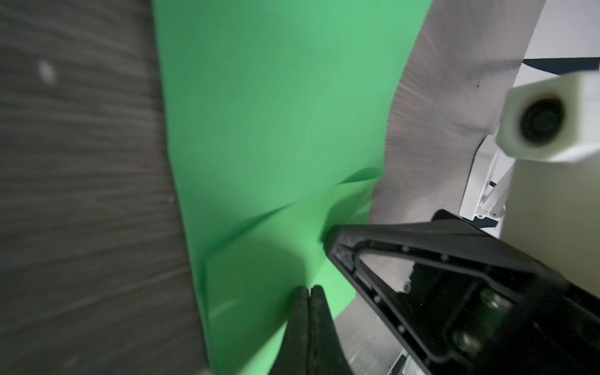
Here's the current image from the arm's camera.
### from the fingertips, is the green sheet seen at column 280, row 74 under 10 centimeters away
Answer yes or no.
yes

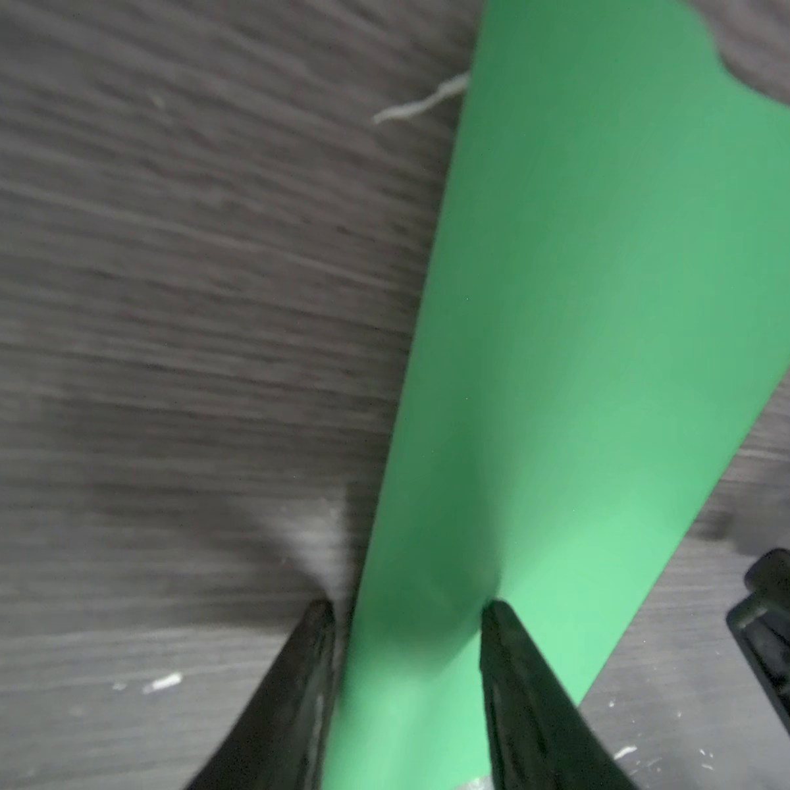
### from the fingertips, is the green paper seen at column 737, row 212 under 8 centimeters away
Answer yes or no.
no

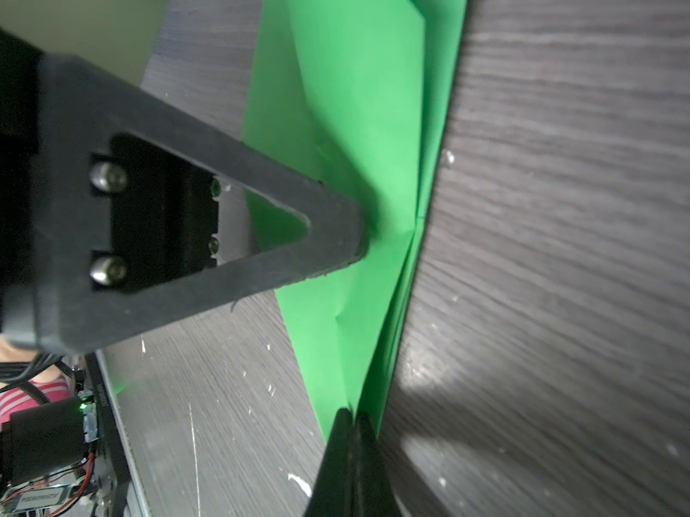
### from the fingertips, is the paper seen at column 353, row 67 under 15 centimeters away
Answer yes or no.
yes

